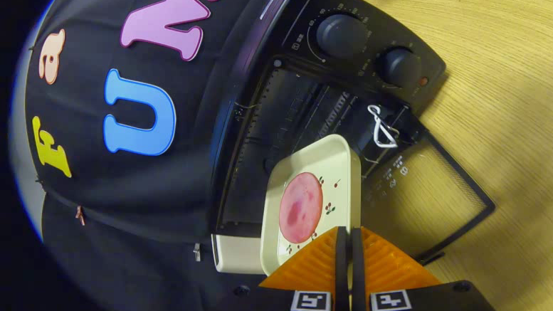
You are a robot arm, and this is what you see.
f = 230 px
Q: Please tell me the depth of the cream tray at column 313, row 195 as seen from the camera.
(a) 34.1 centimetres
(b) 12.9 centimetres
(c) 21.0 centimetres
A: c
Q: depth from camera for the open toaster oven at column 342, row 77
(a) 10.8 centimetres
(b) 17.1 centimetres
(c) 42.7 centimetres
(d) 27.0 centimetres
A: b
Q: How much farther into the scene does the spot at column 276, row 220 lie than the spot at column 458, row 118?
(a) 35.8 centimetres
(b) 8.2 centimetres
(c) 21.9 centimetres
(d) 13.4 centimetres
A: b
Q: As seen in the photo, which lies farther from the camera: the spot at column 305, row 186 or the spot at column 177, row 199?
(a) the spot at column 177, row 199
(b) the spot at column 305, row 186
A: a
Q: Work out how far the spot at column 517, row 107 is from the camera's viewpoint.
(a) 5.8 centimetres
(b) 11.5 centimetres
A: b
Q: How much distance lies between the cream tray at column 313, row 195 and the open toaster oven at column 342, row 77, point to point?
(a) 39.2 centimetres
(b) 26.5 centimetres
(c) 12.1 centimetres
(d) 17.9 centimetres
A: c
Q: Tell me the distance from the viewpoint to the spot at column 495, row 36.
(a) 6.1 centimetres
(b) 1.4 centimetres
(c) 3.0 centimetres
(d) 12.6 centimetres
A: d
